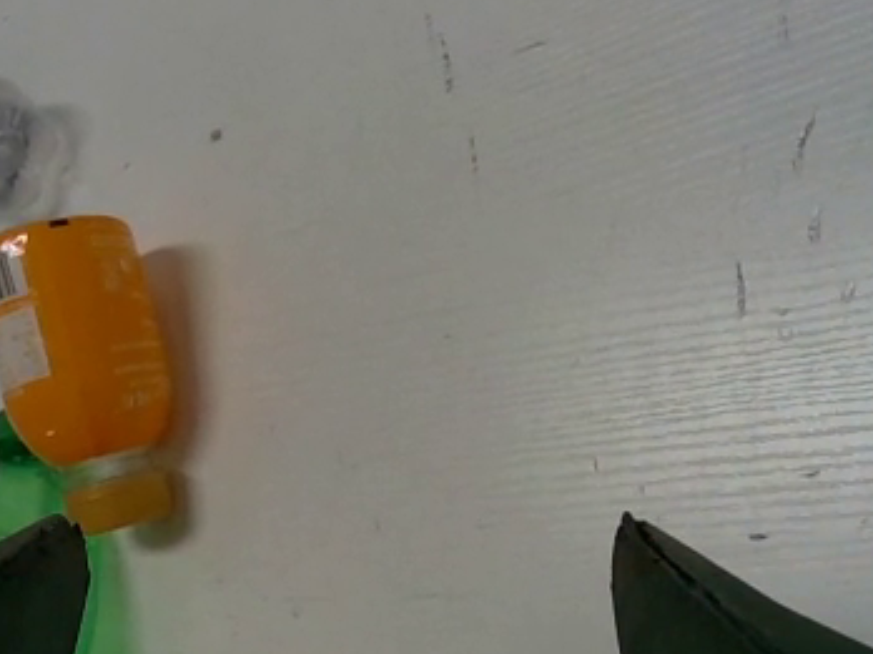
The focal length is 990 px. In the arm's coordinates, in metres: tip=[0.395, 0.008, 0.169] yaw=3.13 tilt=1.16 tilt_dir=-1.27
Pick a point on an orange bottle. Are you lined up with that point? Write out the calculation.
Orange bottle: at (76, 339)
Going straight down, the gripper lands at: (692, 569)
Offset right in the picture ≈ -0.205 m
Offset up in the picture ≈ 0.085 m
Picture right, in the arm's axes = (cos(yaw), sin(yaw)) = (cos(3.13), sin(3.13)) = (-1.000, 0.012)
Picture up, in the arm's axes = (-sin(yaw), cos(yaw)) = (-0.012, -1.000)
Move = offset right × picture right + offset up × picture up = -0.205 × (-1.000, 0.012) + 0.085 × (-0.012, -1.000) = (0.204, -0.087) m
New position = tip + move = (0.395, 0.008) + (0.204, -0.087) = (0.599, -0.079) m
Distance to move = √(0.204² + (-0.087)²) = 0.222 m
Lined up (within 0.02 m)? 0.222 ≥ 0.02, so no
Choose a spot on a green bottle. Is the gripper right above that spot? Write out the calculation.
Green bottle: at (8, 502)
Going straight down, the gripper lands at: (692, 569)
Offset right in the picture ≈ -0.278 m
Offset up in the picture ≈ 0.031 m
Picture right, in the arm's axes = (cos(yaw), sin(yaw)) = (cos(3.13), sin(3.13)) = (-1.000, 0.012)
Picture up, in the arm's axes = (-sin(yaw), cos(yaw)) = (-0.012, -1.000)
Move = offset right × picture right + offset up × picture up = -0.278 × (-1.000, 0.012) + 0.031 × (-0.012, -1.000) = (0.278, -0.034) m
New position = tip + move = (0.395, 0.008) + (0.278, -0.034) = (0.673, -0.026) m
Distance to move = √(0.278² + (-0.034)²) = 0.280 m
Lined up (within 0.02 m)? 0.280 ≥ 0.02, so no
